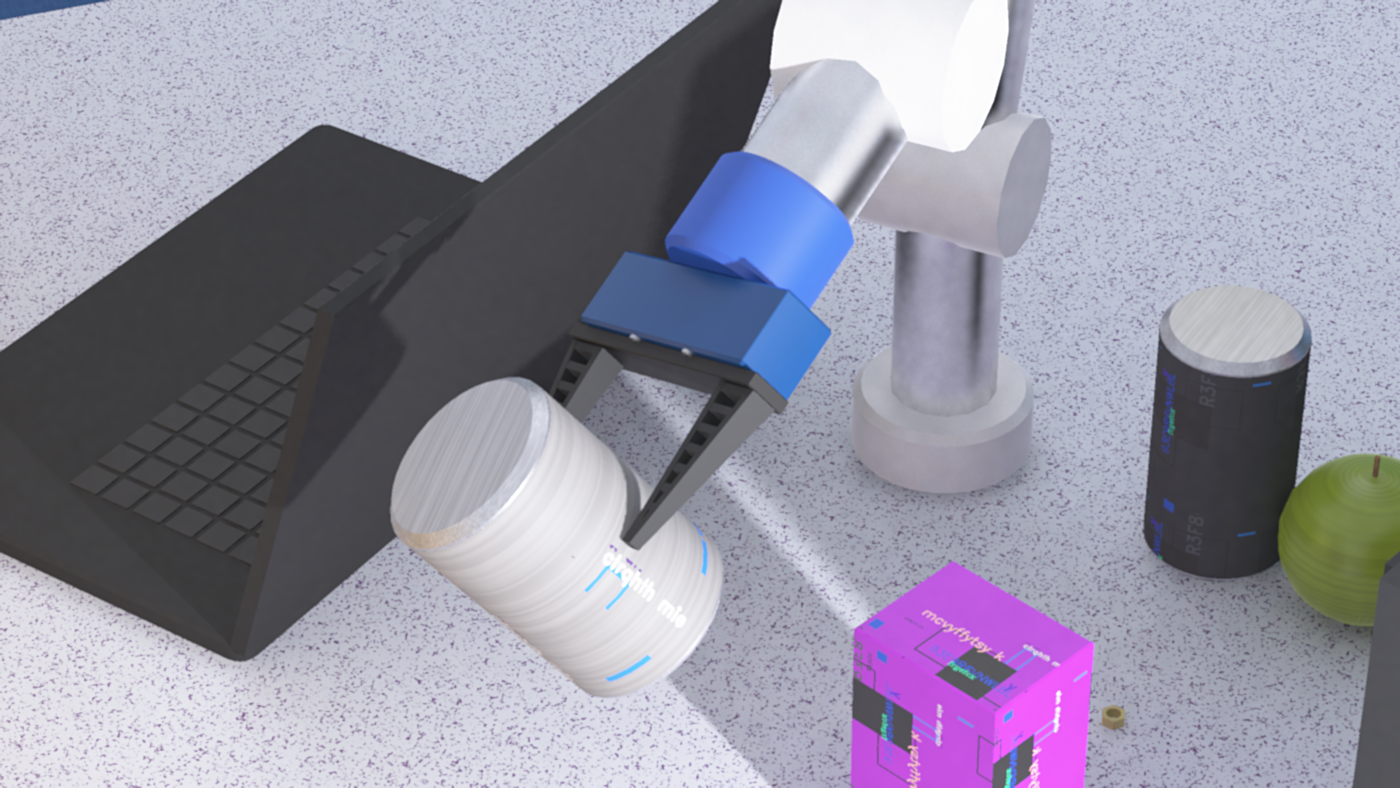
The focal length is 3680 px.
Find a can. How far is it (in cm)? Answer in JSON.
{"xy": [555, 538], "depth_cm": 130.2}
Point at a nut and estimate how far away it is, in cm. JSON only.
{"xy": [1113, 713], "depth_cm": 158.1}
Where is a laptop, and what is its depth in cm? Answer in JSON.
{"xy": [234, 299], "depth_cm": 181.7}
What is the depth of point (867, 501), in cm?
170.4
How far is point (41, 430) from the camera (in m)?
1.733
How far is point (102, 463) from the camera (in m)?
1.710
